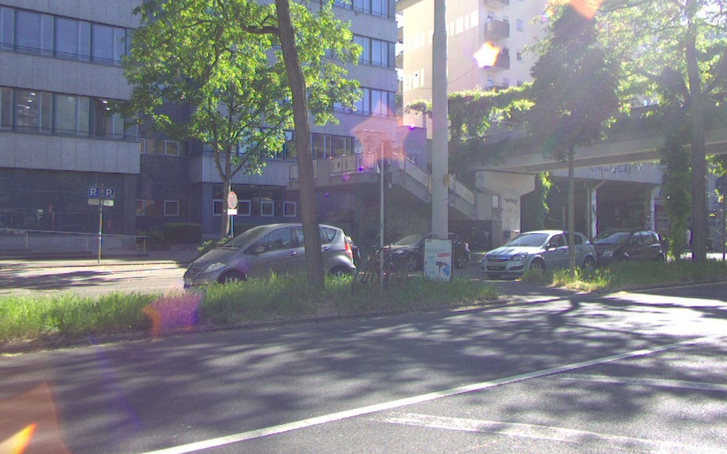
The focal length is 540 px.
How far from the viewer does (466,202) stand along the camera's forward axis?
3031 cm

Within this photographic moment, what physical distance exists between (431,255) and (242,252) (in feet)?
13.1

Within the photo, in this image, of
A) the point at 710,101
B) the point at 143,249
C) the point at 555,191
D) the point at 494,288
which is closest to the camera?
the point at 494,288

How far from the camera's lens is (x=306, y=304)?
9.06 metres

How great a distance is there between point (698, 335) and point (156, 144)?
3494cm

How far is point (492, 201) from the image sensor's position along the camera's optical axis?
28.7 metres

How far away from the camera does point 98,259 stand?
2041cm

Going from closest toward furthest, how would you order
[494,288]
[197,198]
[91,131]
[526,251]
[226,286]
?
[226,286] < [494,288] < [526,251] < [91,131] < [197,198]

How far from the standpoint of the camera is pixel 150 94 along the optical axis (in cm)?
1727

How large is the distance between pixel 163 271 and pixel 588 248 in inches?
550

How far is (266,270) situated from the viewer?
36.5ft

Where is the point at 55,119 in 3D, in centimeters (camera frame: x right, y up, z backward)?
(-1544, 520, -2574)

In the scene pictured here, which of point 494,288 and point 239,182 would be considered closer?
point 494,288

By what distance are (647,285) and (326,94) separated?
508 inches

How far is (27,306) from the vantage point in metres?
7.25

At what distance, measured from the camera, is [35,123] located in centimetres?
2502

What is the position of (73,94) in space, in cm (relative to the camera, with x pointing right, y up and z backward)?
(-1478, 651, -2619)

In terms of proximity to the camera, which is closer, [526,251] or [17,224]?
[526,251]

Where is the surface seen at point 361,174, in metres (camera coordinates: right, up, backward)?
(-0.13, 2.18, -23.64)

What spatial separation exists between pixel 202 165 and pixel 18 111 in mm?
11178

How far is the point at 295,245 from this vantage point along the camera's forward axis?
11704mm

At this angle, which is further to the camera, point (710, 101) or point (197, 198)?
point (197, 198)

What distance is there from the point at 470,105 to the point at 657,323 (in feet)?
75.7
